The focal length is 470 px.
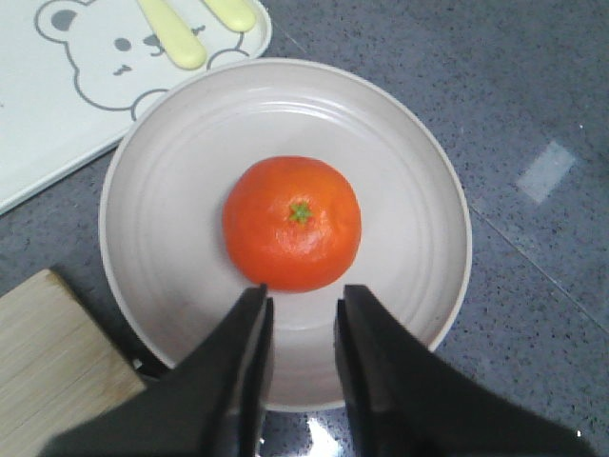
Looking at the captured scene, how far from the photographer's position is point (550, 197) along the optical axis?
315 mm

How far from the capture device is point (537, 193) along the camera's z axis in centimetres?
31.4

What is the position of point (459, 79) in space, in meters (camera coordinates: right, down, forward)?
(0.111, -0.093, 0.340)

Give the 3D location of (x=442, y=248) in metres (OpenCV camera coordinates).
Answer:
(0.079, 0.023, 0.271)

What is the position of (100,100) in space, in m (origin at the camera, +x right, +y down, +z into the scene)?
(-0.120, -0.063, 0.276)

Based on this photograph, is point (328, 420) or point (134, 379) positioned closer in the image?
point (134, 379)

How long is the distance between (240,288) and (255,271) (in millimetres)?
37

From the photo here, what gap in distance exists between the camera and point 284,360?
0.799 feet

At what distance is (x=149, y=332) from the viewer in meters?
0.215

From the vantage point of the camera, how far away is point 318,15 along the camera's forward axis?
338 millimetres

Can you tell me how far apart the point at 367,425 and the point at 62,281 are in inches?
7.41

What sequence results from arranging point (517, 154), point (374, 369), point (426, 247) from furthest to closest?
1. point (517, 154)
2. point (426, 247)
3. point (374, 369)

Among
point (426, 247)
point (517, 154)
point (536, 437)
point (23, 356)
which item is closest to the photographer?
point (536, 437)

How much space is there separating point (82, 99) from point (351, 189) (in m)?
0.168

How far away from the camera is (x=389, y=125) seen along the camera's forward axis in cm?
29.1

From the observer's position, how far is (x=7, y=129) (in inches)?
10.19

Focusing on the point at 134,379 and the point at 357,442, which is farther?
the point at 134,379

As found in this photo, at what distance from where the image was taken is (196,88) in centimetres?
26.6

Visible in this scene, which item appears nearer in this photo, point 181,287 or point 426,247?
point 181,287

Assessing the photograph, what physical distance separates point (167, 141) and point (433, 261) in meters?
0.166

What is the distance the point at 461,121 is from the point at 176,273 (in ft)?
0.707

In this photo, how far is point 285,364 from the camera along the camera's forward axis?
0.243 meters

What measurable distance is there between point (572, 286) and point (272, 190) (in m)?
0.204
